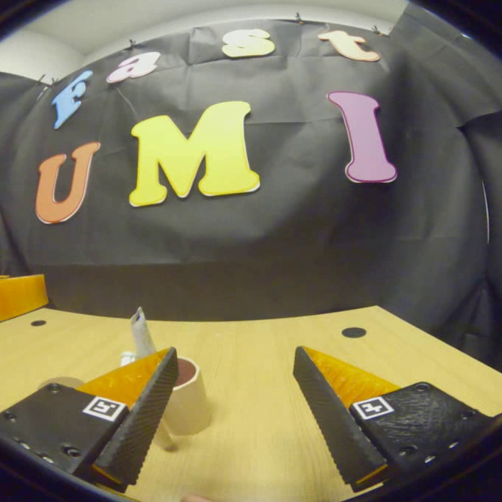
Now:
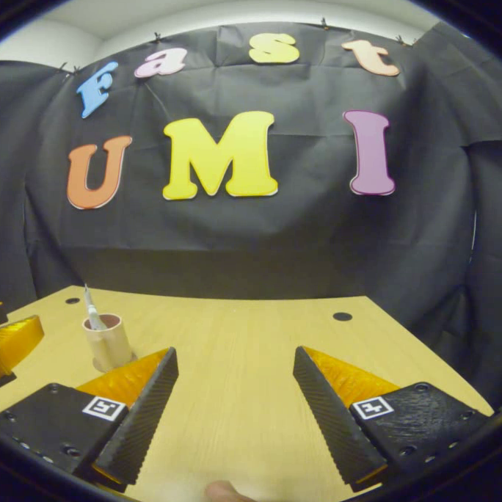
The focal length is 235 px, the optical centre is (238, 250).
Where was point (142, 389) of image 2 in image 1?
on the gripper
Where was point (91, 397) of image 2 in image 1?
on the gripper
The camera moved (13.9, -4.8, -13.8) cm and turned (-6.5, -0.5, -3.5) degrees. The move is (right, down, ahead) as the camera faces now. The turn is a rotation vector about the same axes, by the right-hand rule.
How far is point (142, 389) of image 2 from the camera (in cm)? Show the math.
Same point in image 1: it moves with the camera, so can't triangulate
Depth ≈ 9.0 cm
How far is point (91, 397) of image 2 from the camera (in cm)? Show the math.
Same point in image 1: it moves with the camera, so can't triangulate
Depth ≈ 6.5 cm
